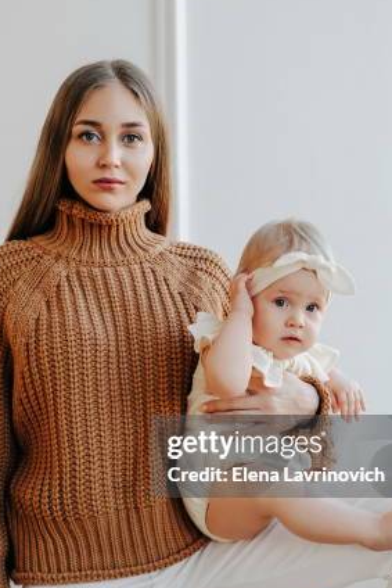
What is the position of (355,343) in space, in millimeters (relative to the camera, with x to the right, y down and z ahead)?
(358, 110, 2118)

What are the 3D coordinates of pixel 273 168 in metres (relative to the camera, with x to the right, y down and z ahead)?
(0.17, -0.28, 2.10)

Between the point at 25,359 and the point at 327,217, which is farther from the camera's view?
the point at 327,217

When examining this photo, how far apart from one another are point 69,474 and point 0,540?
0.47 feet

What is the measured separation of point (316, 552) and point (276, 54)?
47.1 inches

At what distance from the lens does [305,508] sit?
4.00 ft

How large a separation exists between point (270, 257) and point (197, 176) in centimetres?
78

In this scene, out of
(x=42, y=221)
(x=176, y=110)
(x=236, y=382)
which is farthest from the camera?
(x=176, y=110)

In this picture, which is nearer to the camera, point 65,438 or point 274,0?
point 65,438

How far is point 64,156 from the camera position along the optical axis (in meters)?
1.42

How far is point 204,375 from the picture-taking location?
4.38ft

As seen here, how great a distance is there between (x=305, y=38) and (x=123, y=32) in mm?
400

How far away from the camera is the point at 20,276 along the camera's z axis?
55.4 inches

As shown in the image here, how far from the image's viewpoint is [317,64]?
210 cm

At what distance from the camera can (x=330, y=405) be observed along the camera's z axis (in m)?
1.38

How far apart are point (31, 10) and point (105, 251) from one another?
2.81 feet

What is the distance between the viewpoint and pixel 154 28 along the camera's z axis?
2062 millimetres

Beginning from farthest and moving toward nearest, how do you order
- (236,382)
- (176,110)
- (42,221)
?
1. (176,110)
2. (42,221)
3. (236,382)

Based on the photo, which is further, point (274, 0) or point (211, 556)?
point (274, 0)

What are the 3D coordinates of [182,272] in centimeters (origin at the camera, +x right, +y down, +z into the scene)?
(-2, -3, 149)

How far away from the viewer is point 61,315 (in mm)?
1378

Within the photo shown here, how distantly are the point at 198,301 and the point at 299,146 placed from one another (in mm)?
760

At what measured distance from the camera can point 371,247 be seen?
212 cm
